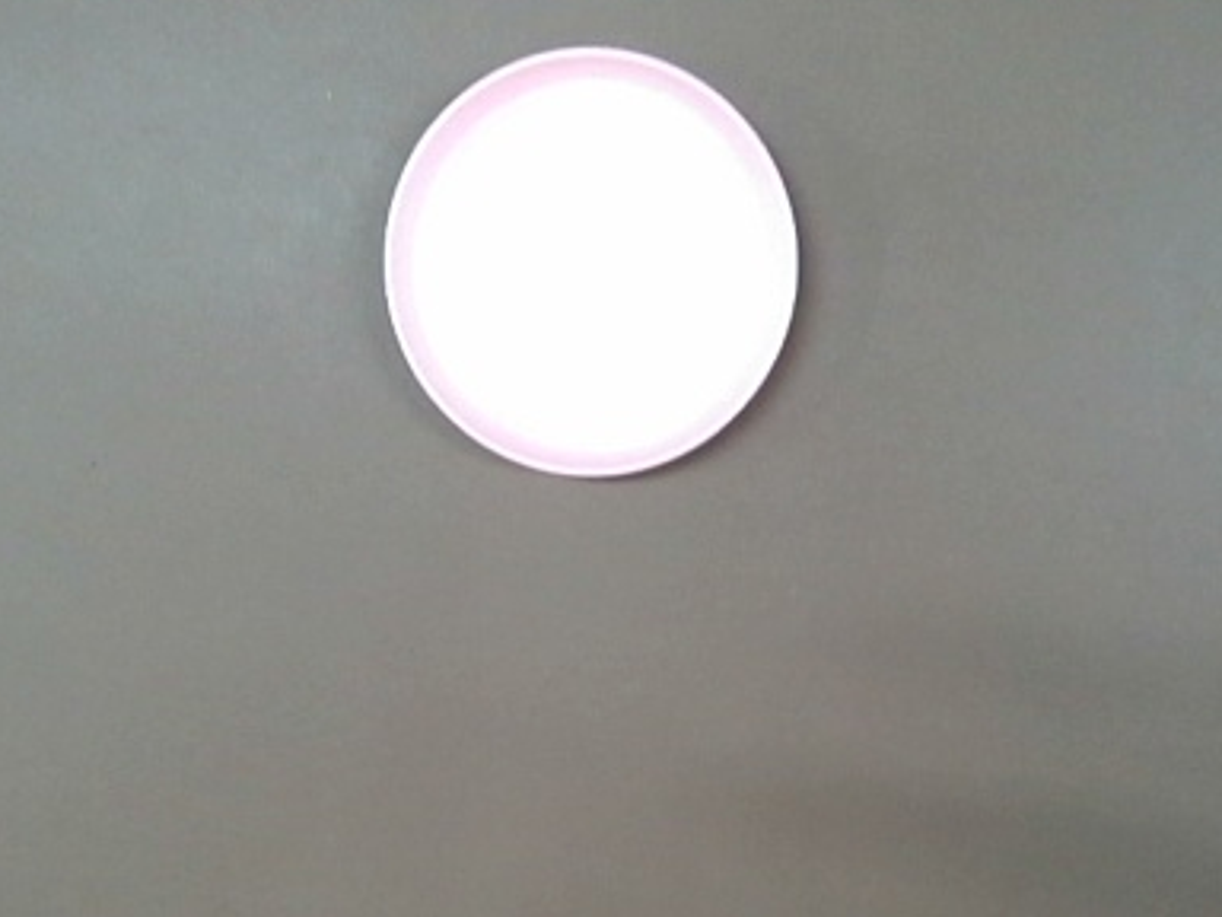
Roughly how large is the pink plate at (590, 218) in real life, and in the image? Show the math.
Physical span ≈ 19.7 cm
Opposite edges: (443, 113), (737, 408)
Apparent span = sqrt((737 - 443)^2 + (408 - 113)^2) = 416 px
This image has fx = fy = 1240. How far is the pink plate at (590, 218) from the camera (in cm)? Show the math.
Depth = focal length * physical span / apparent span = 1240 * 19.7 / 416 = 58.7 cm
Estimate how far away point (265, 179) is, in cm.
61.0
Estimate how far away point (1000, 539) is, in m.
0.633
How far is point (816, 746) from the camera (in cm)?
65.7
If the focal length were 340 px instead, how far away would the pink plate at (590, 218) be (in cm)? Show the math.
Depth = focal length * physical span / apparent span = 340 * 19.7 / 416 = 16.1 cm
